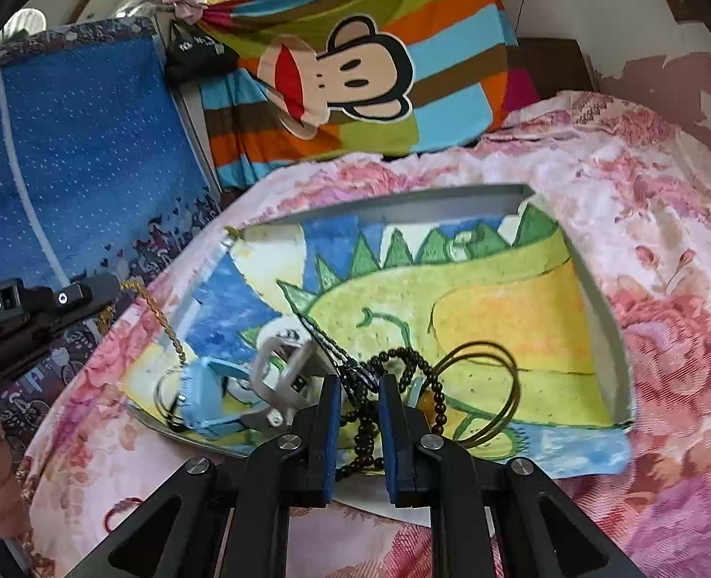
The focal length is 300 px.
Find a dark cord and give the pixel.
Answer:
[332,344]

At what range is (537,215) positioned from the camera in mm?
218

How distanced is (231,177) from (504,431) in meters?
1.42

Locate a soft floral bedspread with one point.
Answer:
[646,320]

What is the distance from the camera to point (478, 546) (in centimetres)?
3.8

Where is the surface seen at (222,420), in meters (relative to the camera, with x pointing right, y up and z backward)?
(-0.084, -0.081, -0.162)

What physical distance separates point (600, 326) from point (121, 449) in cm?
39.0

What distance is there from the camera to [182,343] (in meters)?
0.25

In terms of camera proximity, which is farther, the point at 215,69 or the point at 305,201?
the point at 215,69

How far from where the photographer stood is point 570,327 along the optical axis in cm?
15.8

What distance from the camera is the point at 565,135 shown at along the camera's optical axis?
26.69 inches

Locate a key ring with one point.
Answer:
(166, 392)

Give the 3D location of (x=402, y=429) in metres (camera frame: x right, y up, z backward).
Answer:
(0.014, -0.042, -0.082)

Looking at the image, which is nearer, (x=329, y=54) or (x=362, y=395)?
(x=362, y=395)

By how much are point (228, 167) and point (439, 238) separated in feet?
4.20

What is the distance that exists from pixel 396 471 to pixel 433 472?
0.01m

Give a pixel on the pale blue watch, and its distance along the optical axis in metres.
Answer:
(205, 392), 0.176 metres

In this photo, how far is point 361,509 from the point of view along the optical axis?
0.423 ft

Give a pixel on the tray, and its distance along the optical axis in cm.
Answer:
[401, 197], 29.5 cm

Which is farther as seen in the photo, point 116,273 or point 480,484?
point 116,273

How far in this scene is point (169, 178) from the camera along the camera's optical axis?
3.110ft

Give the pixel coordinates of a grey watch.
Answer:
(284,368)

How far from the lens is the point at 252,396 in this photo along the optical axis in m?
0.20
